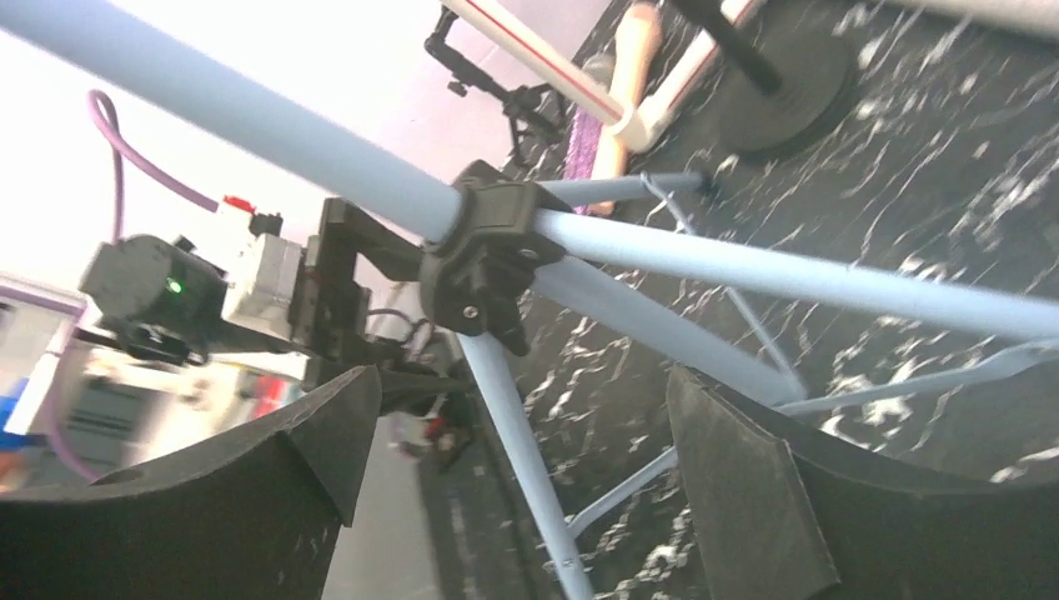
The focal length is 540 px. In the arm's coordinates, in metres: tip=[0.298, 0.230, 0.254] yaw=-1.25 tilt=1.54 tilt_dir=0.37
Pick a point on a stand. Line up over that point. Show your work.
Stand: at (86, 31)
Spot straight below the gripper: (877, 523)
Error right in the picture ≈ -0.010 m
Error up in the picture ≈ 0.047 m
Picture right, in the arm's axes = (cos(yaw), sin(yaw)) = (cos(-1.25), sin(-1.25)) = (0.315, -0.949)
Picture up, in the arm's axes = (-sin(yaw), cos(yaw)) = (0.949, 0.315)
Move = error right × picture right + error up × picture up = -0.010 × (0.315, -0.949) + 0.047 × (0.949, 0.315) = (0.041, 0.024) m
Target = tip + move = (0.298, 0.230) + (0.041, 0.024) = (0.339, 0.254) m
Distance to move = √(0.041² + 0.024²) = 0.048 m
Lined up already (within 0.02 m)? 0.048 ≥ 0.02, so no
